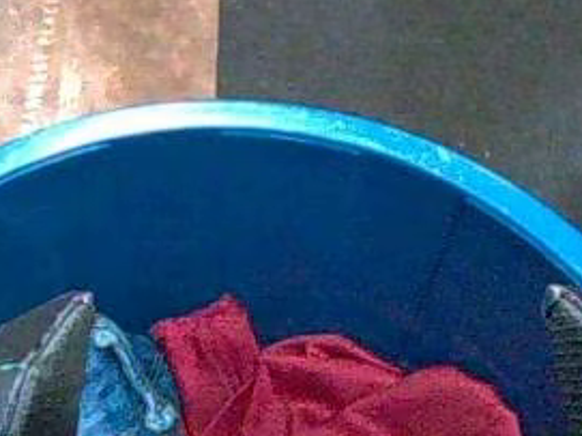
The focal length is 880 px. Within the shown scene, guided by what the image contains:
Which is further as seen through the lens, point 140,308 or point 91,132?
point 140,308

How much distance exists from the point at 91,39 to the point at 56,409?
1.00 metres

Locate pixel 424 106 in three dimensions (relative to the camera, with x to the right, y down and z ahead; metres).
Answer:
(0.146, -0.123, 1.011)

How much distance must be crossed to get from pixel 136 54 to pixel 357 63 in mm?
258

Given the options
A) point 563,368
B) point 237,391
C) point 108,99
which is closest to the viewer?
point 563,368

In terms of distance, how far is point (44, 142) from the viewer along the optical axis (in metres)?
0.30

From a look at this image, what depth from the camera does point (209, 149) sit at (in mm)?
321

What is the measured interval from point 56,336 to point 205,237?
26.0 centimetres

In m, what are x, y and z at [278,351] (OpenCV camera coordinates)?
(-0.007, 0.062, 0.408)

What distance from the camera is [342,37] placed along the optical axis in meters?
1.06

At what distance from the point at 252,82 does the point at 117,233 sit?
69.8 cm

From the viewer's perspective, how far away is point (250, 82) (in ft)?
3.35

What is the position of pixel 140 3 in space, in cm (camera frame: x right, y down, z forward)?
(-18.6, -26.3, 108.3)

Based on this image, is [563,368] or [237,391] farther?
[237,391]

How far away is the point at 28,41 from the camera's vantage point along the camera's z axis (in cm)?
103.9

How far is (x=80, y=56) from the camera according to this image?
1030 mm

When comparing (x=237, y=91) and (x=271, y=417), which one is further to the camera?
(x=237, y=91)

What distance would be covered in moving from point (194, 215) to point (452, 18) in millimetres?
808

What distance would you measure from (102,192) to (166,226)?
35 millimetres

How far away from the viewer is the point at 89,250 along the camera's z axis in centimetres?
34.1

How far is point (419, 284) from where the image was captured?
349 millimetres

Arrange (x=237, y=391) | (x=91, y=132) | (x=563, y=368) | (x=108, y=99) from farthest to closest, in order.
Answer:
(x=108, y=99) > (x=237, y=391) > (x=91, y=132) > (x=563, y=368)

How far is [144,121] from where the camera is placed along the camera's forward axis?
0.31 meters
